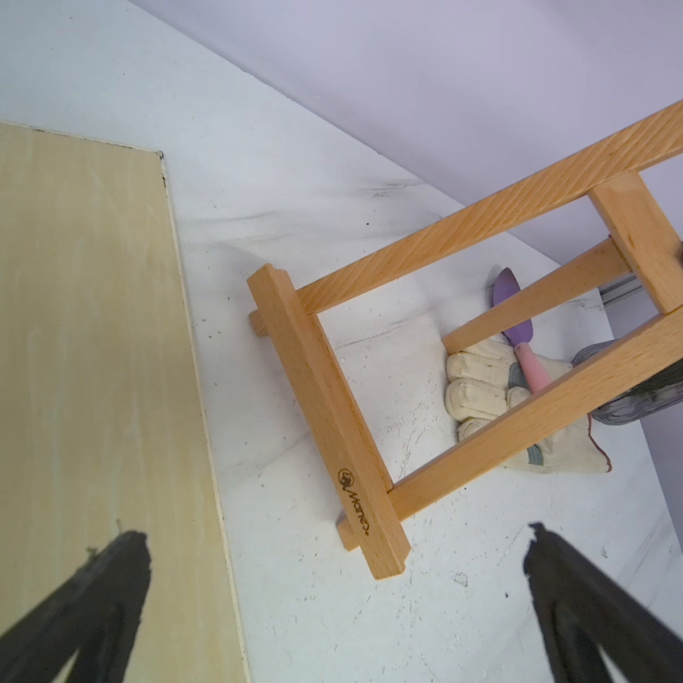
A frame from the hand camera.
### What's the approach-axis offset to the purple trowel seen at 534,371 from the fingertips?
roughly 0.313 m

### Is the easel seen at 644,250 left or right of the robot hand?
right

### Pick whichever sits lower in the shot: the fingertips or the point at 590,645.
the point at 590,645

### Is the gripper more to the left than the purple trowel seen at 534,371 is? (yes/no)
yes

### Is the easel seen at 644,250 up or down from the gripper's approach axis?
up

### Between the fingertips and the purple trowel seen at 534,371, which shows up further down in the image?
the fingertips

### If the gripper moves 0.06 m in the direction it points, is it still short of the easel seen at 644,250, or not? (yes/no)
yes

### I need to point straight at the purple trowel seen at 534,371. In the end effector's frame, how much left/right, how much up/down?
0.215 m to the right and 0.143 m down

